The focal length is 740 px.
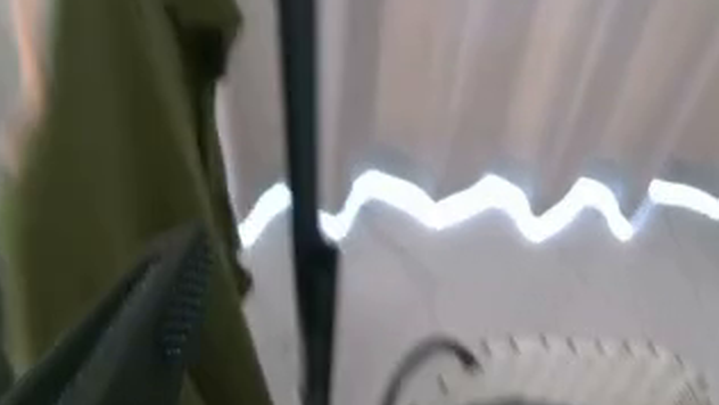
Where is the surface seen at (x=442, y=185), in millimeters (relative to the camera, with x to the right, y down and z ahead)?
(179, -35, 1548)

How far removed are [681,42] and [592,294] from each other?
0.511 metres

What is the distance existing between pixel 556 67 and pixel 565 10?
119 mm

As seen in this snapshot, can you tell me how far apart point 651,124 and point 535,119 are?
0.230 m

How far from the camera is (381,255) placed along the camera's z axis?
149.1 centimetres

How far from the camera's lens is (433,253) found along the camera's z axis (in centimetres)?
149.7

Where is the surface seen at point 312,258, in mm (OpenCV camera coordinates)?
(-31, 39, 517)

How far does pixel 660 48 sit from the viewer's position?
4.130 feet

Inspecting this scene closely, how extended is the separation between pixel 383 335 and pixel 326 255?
2.875ft

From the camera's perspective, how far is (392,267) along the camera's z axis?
1.474 metres

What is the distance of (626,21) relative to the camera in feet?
3.939

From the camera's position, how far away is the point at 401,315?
1.400m

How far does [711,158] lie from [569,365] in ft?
2.707

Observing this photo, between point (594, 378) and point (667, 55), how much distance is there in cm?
66.3

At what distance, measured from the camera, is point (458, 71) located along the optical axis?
1291mm

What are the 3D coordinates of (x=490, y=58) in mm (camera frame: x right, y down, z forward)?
(227, -245, 1262)

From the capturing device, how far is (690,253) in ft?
4.981

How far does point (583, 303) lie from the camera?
56.19 inches
